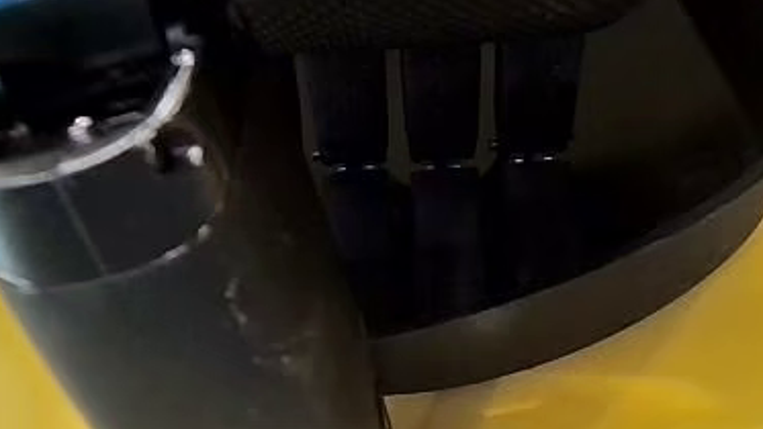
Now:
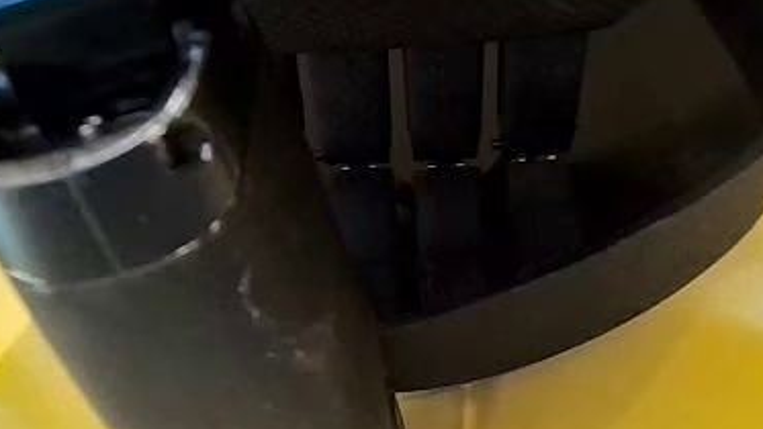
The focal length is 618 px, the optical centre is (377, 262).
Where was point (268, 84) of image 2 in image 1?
on the gripper
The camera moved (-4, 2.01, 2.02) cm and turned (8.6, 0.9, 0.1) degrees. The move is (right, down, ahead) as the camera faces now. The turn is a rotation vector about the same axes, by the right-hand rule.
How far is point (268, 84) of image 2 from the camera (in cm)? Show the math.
Same point in image 1: it moves with the camera, so can't triangulate
Estimated depth ≈ 6.1 cm
